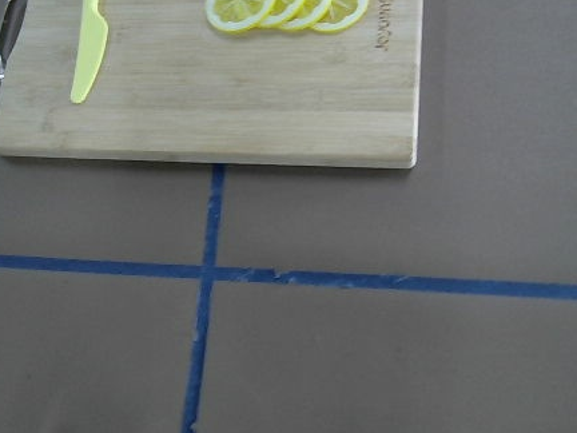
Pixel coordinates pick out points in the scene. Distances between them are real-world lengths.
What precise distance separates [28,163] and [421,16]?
0.323 meters

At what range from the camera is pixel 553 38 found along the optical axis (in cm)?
44.7

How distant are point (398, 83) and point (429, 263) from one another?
0.129 meters

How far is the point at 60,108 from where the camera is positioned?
0.480 m

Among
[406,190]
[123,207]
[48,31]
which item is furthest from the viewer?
[48,31]

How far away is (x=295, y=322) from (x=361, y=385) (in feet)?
0.194

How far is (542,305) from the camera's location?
0.393m

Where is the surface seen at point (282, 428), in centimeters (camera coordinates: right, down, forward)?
(-0.4, 13.6, 39.7)

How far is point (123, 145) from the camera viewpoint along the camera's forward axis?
46.0cm

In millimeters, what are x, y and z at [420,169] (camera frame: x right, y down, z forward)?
(92, -33, 434)

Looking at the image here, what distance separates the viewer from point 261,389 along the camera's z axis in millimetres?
406

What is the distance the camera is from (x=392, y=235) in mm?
423

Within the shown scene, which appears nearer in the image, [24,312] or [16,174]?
[24,312]

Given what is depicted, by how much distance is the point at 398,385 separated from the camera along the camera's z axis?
15.46 inches

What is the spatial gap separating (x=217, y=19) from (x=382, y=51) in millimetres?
130

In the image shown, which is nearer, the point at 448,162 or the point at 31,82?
the point at 448,162

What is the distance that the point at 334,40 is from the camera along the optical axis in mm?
456

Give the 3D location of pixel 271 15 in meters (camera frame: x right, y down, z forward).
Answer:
(-0.013, -0.150, 0.463)

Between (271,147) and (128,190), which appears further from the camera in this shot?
(128,190)

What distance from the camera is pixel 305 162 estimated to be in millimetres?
441

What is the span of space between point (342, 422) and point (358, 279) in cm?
9.3

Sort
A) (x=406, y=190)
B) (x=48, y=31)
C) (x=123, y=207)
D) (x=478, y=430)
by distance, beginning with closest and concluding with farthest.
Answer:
(x=478, y=430), (x=406, y=190), (x=123, y=207), (x=48, y=31)
